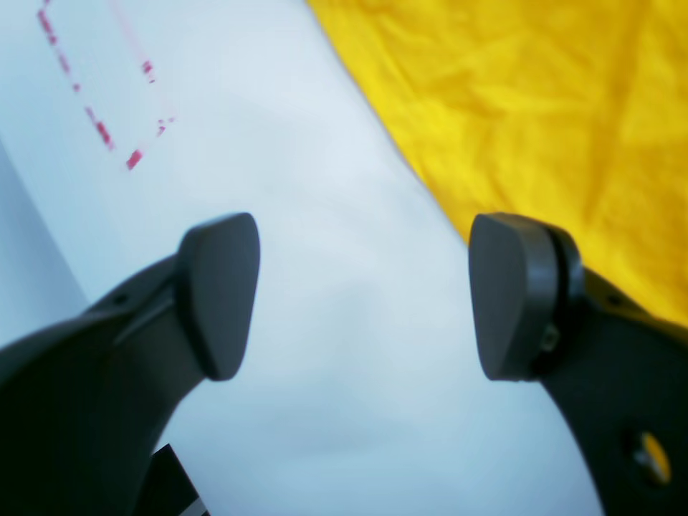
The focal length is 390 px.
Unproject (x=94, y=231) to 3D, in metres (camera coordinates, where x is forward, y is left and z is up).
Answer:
(0.370, 0.224, 0.024)

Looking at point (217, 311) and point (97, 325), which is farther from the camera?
point (217, 311)

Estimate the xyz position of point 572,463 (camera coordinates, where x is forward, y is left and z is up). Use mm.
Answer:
(182, -114, -102)

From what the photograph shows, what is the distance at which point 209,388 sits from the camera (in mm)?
344

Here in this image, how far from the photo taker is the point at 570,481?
18.5 centimetres

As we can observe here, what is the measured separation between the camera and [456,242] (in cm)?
18.9

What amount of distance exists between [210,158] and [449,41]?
17.1cm

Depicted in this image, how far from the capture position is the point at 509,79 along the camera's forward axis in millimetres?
155

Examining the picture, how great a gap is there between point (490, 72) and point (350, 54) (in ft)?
0.24

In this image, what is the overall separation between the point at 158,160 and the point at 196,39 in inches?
3.61

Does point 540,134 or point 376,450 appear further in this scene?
point 376,450

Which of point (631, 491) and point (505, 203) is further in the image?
point (505, 203)

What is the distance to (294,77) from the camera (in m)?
0.22

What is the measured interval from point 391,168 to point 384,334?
0.311 feet

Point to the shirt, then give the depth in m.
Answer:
[626, 107], 0.136 m

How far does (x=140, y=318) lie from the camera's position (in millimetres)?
74

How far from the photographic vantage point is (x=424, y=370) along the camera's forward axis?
21.6cm

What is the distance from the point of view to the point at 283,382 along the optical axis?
287mm
